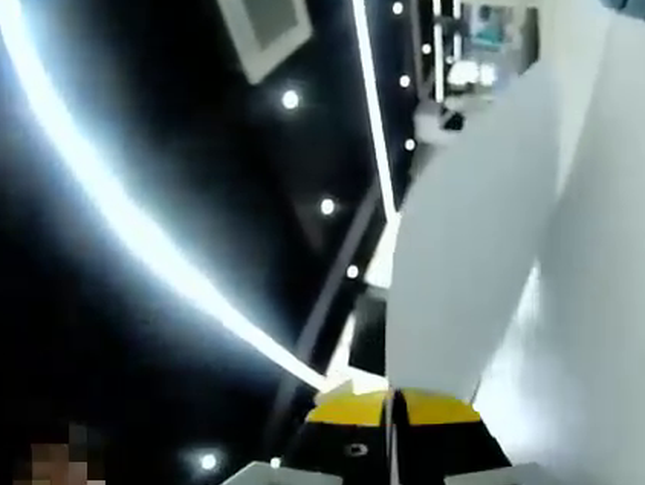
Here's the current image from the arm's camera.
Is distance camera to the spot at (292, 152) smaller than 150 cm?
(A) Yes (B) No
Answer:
B
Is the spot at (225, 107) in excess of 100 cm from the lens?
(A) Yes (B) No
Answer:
A
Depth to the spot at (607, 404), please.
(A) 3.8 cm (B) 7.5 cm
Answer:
B
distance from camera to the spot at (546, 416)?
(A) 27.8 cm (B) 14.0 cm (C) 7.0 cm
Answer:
B
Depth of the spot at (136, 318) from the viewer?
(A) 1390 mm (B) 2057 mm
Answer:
B
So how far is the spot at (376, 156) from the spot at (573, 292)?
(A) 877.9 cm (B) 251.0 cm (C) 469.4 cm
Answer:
C
